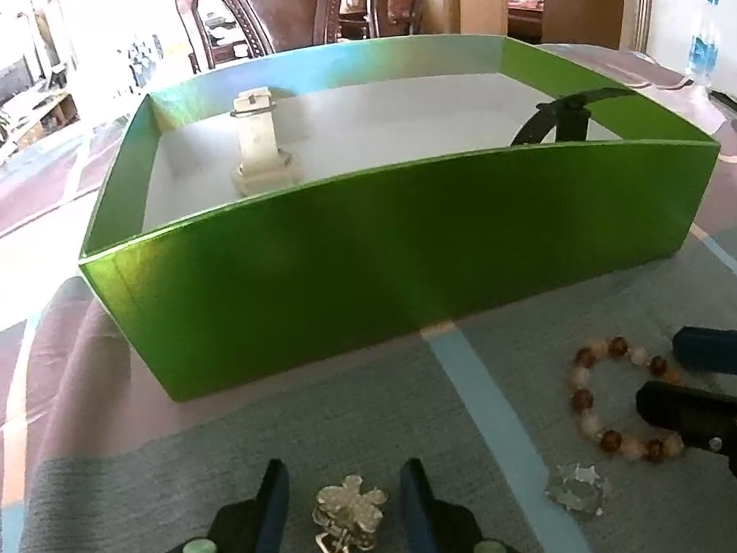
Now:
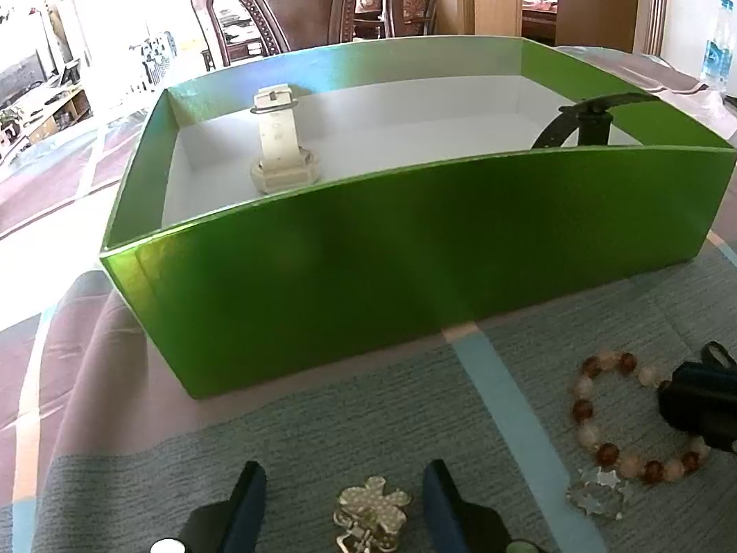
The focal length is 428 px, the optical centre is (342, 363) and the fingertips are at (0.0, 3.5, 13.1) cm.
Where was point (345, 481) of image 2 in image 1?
[323, 480]
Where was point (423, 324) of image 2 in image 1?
[402, 322]
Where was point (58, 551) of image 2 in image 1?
out of view
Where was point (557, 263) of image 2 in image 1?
[533, 259]
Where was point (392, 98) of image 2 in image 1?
[373, 98]
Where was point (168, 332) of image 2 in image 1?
[148, 336]
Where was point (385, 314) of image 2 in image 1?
[360, 313]
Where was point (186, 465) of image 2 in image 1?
[168, 467]
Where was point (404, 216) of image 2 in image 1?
[382, 215]
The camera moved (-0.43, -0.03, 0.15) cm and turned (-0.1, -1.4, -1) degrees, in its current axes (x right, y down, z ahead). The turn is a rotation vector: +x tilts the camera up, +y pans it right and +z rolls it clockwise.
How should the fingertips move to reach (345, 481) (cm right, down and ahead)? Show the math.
Same point in image 1: (323, 480)
Lens distortion: small
Corrected for the turn = (323, 480) rotated by (0.1, 1.4, 1) degrees = (331, 479)
Shift in x = 331 - 345 = -14 px
Pixels from centre = 331 - 342 = -11 px
Depth = (focal length * move right - pixels from centre * move ahead) / shift = (428 * (-0.43) - (-11) * 0.15) / (-14) = (-184.04 - (-1.65)) / (-14) = -182.39 / (-14) = 13.0 cm
Right of the camera = (x - centre x) * depth / focal length = (345 - 342) * 13.0 / 428 = 0.1 cm
Down from the camera = (y - centre y) * depth / focal length = (481 - 363) * 13.0 / 428 = 3.6 cm
From the fingertips = (right, down, depth) - fingertips = (0.1, 3.6, 13.0) - (0.0, 3.5, 13.1) = (0.1, 0.1, -0.1) cm
Between the fingers? yes
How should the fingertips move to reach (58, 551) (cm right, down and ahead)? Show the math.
Same point in image 1: out of view, so can't triangulate
Estimated depth: about 11.1 cm
Right of the camera: about -9.6 cm
Down from the camera: about 6.4 cm
From the fingertips = (right, down, depth) - fingertips = (-9.6, 6.4, 11.1) - (0.0, 3.5, 13.1) = (-9.6, 2.9, -2.0) cm
Between the fingers? no
